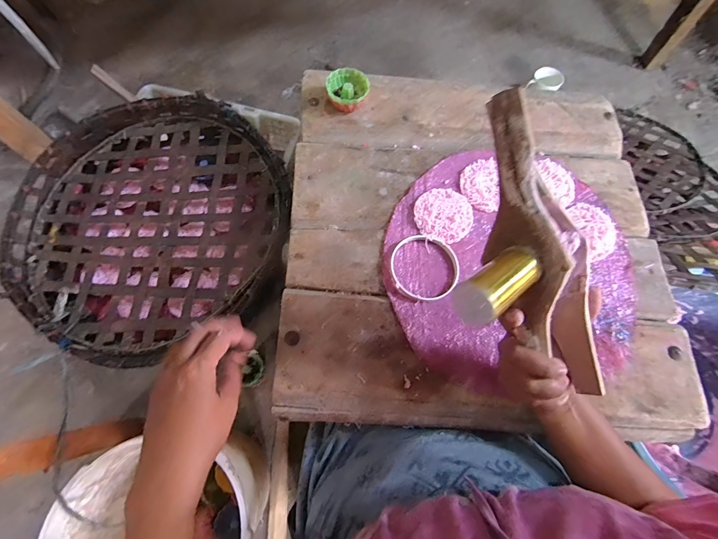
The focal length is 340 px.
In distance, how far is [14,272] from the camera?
1.737 feet

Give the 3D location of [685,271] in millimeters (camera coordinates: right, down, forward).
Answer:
(571, 4, 598)

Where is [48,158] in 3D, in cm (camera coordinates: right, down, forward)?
(-52.5, -18.6, 57.7)

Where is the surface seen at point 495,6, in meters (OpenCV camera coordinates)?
(0.441, -0.846, 1.101)

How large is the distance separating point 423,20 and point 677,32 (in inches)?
28.02

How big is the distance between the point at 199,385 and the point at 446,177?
40.4 cm

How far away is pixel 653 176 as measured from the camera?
0.799 metres

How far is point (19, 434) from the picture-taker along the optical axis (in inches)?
25.95

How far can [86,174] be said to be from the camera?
0.619 metres

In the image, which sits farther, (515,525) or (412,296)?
(412,296)

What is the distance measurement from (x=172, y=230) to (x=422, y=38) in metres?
0.992

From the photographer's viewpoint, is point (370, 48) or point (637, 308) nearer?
point (637, 308)

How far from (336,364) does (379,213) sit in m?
0.209

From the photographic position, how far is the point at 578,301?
1.017 ft

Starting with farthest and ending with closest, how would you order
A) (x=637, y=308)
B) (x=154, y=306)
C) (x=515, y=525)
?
(x=154, y=306) > (x=637, y=308) > (x=515, y=525)

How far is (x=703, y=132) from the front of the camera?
96.8cm

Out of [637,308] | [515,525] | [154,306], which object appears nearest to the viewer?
[515,525]

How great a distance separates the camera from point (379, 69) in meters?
1.008

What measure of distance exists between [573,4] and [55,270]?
152.4cm

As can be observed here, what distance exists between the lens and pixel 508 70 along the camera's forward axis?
100.9cm

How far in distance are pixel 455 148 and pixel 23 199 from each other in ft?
2.311

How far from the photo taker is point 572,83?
1.050m

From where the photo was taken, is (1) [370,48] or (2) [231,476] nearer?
(2) [231,476]
